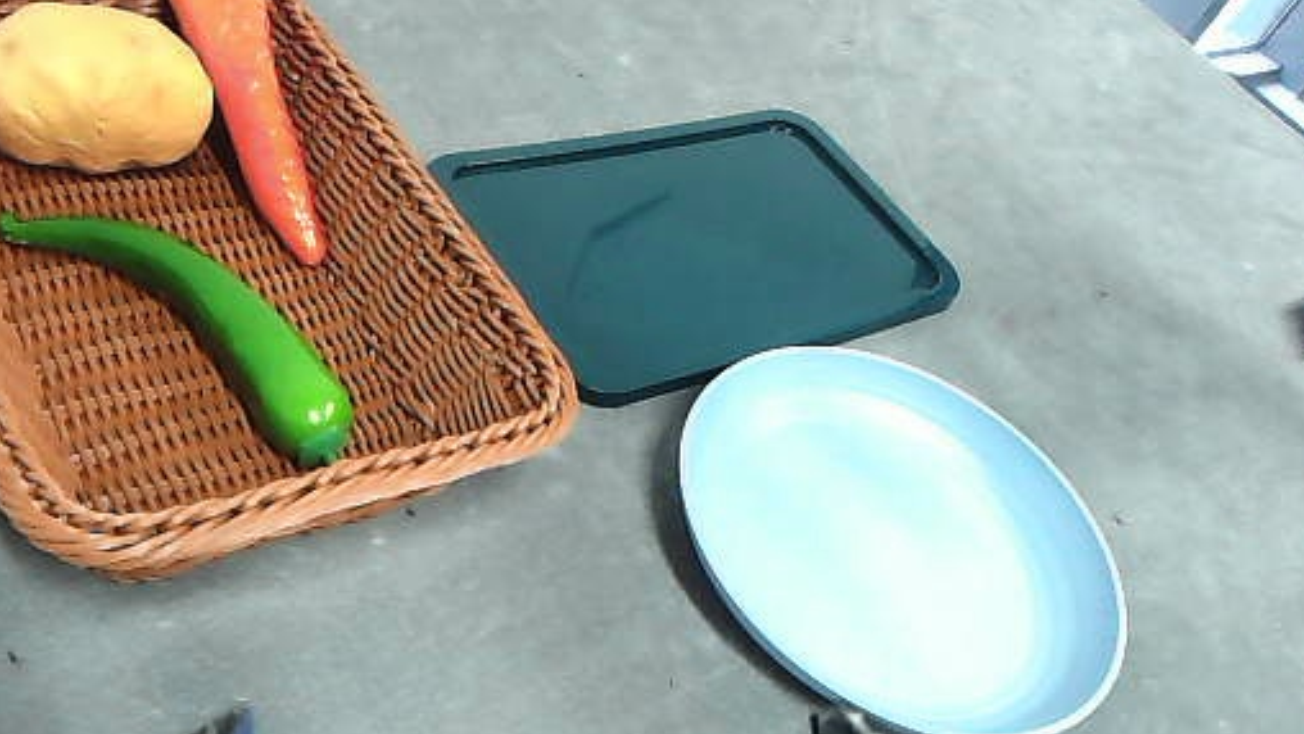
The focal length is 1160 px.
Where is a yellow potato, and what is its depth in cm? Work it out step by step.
Pixel: (85, 85)
Edges: (75, 167), (100, 5)
Apparent size = √((100 − 75)² + (167 − 5)²) = 164 px
True size ≈ 6.3 cm
Depth = focal length × true size ÷ apparent size = 1160 × 6.3 ÷ 164 = 44.6 cm
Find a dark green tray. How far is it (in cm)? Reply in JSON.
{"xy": [684, 250], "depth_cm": 58.9}
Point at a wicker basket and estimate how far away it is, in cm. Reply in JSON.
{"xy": [114, 442], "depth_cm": 40.8}
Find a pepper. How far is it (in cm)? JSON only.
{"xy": [296, 399], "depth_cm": 40.2}
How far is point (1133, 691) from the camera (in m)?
0.498
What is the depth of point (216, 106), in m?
0.494
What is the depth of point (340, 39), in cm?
62.1
